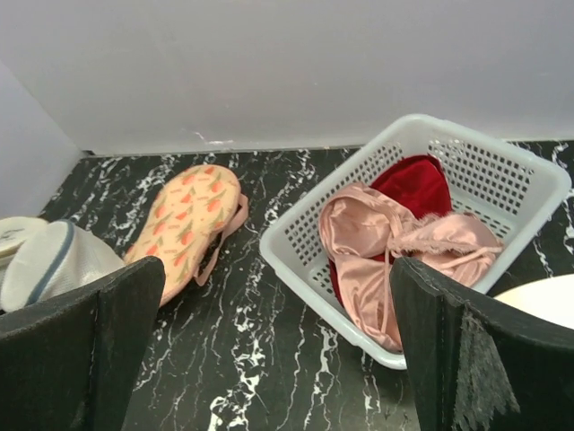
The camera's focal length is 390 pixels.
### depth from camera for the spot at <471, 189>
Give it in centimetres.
Approximately 59.3 cm

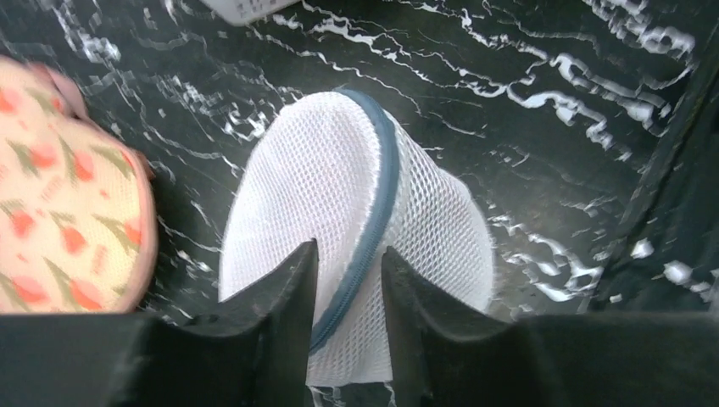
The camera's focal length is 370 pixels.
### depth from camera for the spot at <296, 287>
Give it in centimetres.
Approximately 10.4 cm

